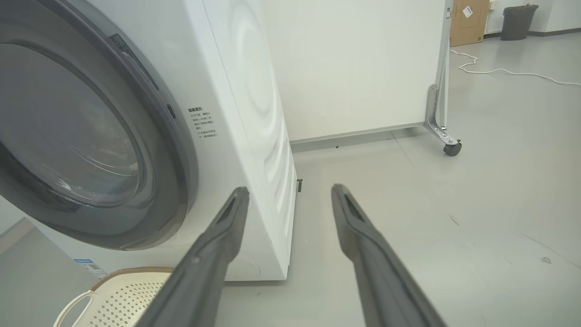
From the lens, the spot at pixel [415, 224] is about sixty-five centimetres away.
As far as I can tell, the spot at pixel [93, 264] is fifty-nine centimetres from the camera.
The difference in camera distance, the spot at pixel [251, 256] minus the spot at pixel [187, 90], is twenty centimetres.
From where the picture was taken, the spot at pixel [520, 273] is about forty-nine centimetres away.
The actual distance between the spot at pixel [130, 97] and the spot at pixel [251, 256] is close to thirty-eight centimetres.
As far as I can tell, the spot at pixel [197, 77] is twenty-nine centimetres from the camera.
The spot at pixel [130, 97] sits twenty-seven centimetres from the camera.
